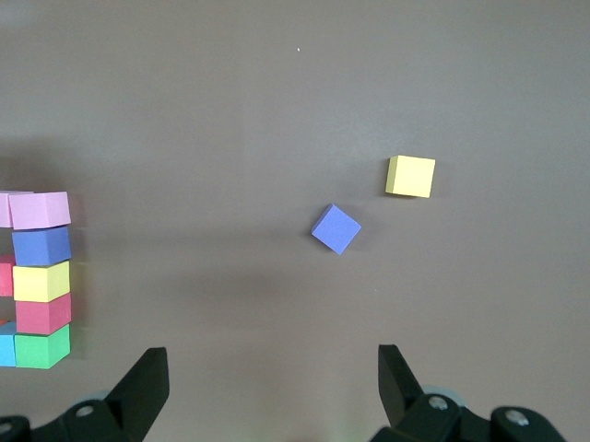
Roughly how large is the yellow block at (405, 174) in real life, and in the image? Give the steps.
True size ≈ 6.9 cm
Edge pixels: (388, 172), (431, 179)
Size in the image = √((431 − 388)² + (179 − 172)²) = 44 px
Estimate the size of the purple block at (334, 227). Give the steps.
True size ≈ 6.6 cm
Edge pixels: (319, 217), (351, 240)
Size in the image = √((351 − 319)² + (240 − 217)²) = 39 px
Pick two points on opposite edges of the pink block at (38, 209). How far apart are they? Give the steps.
True size ≈ 5.8 cm
Edge pixels: (38, 193), (40, 227)
Size in the image = √((40 − 38)² + (227 − 193)²) = 34 px
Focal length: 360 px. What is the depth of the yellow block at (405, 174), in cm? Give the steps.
Distance = focal length × true size ÷ size in the image = 360 × 6.9 ÷ 44 = 56.5 cm
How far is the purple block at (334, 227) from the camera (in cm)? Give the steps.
Distance = focal length × true size ÷ size in the image = 360 × 6.6 ÷ 39 = 60.9 cm
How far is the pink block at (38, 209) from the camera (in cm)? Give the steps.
Distance = focal length × true size ÷ size in the image = 360 × 5.8 ÷ 34 = 61.4 cm
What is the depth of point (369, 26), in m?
0.604
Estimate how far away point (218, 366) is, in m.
0.694
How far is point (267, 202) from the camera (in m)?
0.649
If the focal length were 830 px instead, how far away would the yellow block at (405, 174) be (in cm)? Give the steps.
Distance = focal length × true size ÷ size in the image = 830 × 6.9 ÷ 44 = 130.2 cm
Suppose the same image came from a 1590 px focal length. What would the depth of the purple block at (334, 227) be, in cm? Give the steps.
Distance = focal length × true size ÷ size in the image = 1590 × 6.6 ÷ 39 = 269.1 cm
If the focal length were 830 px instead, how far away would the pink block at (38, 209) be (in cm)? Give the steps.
Distance = focal length × true size ÷ size in the image = 830 × 5.8 ÷ 34 = 141.6 cm
